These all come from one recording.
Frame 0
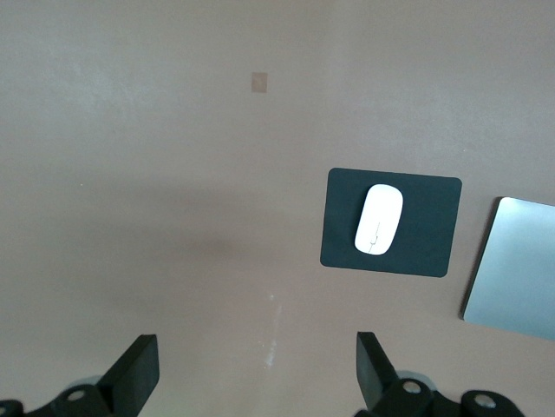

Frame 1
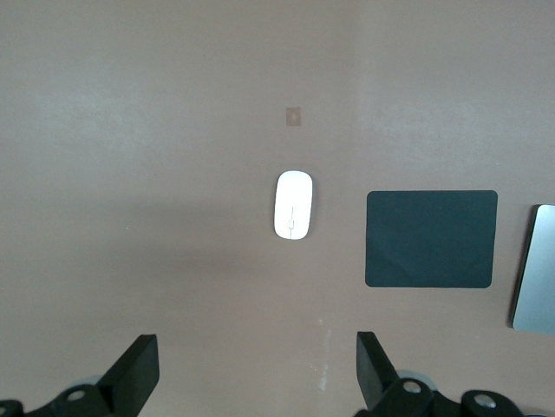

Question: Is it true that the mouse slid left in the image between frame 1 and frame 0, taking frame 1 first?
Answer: no

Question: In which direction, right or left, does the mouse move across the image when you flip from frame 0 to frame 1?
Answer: left

